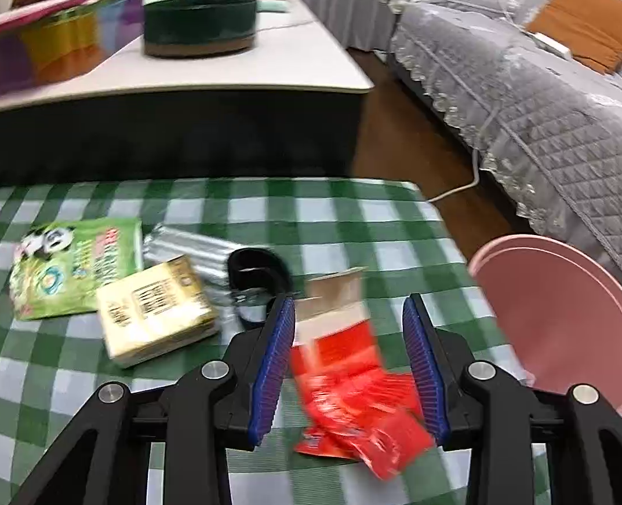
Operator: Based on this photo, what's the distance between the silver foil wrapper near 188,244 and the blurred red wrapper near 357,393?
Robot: 171 millimeters
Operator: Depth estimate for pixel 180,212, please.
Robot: 301 millimeters
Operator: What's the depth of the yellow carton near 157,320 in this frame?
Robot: 196 millimeters
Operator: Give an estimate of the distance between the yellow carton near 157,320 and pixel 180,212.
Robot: 131 millimeters
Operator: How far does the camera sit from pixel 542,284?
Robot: 395 millimeters
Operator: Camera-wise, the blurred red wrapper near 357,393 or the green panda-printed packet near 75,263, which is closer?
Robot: the blurred red wrapper
